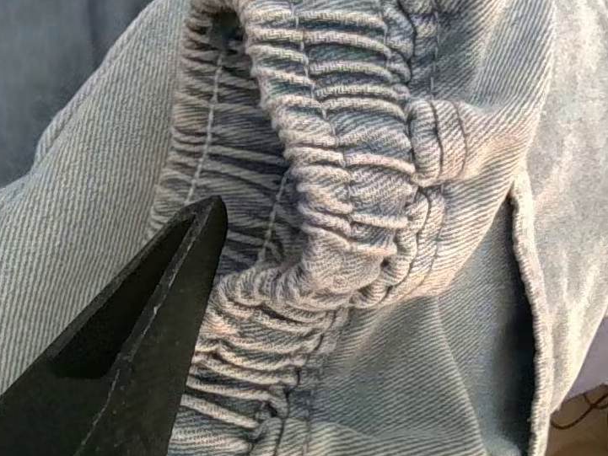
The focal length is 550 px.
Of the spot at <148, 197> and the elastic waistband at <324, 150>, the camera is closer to the elastic waistband at <324, 150>.
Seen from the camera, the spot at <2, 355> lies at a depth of 15.7 centimeters.
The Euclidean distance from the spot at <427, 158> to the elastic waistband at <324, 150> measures 2.3 centimeters.
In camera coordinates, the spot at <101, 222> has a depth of 16.1 centimeters.
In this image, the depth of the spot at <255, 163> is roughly 13.6 centimeters.
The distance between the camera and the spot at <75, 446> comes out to 6.9 centimeters.
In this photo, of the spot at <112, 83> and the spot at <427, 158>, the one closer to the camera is the spot at <427, 158>.
